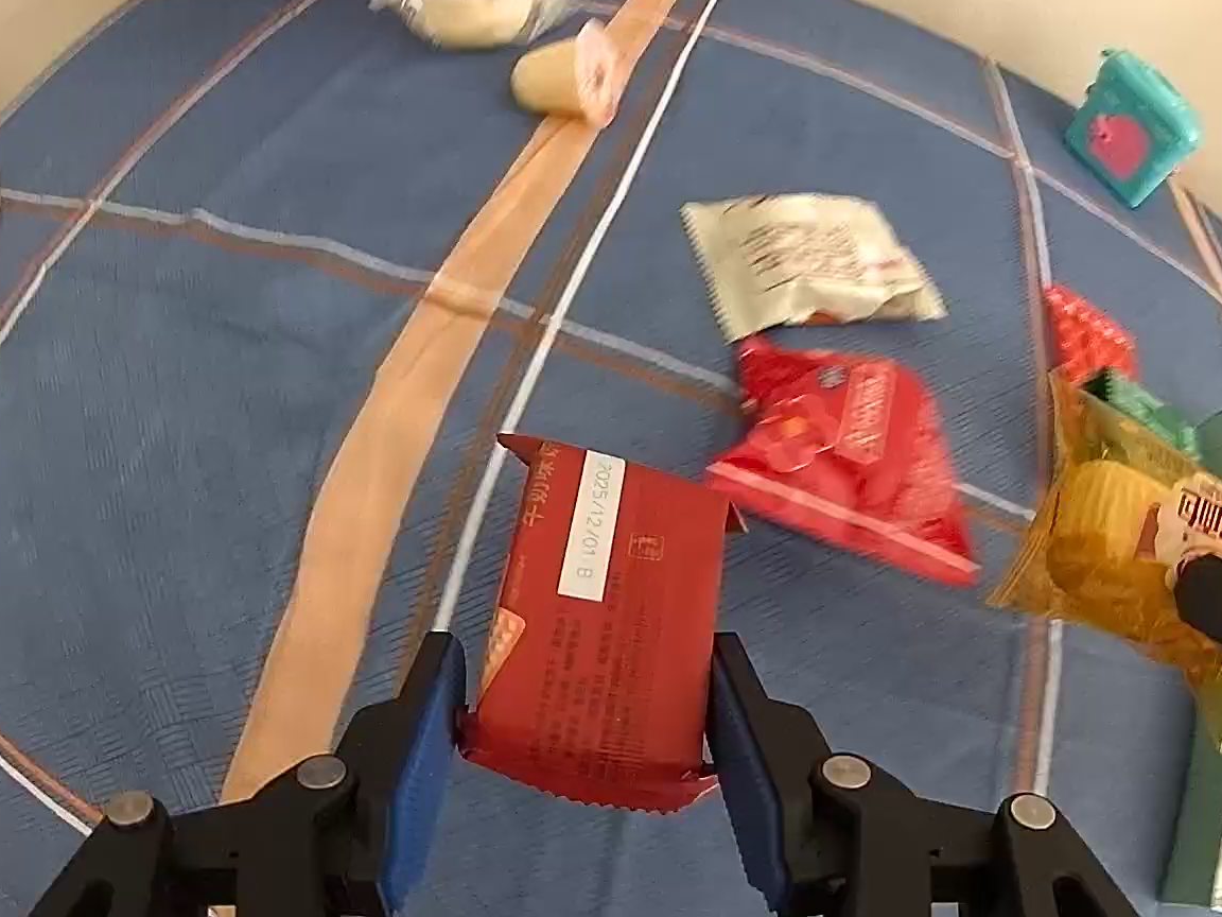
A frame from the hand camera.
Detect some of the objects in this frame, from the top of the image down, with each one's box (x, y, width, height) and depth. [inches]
- beige cylindrical object: [511, 20, 108, 107]; 8.8 in
- white snack packet: [682, 193, 264, 148]; 8.1 in

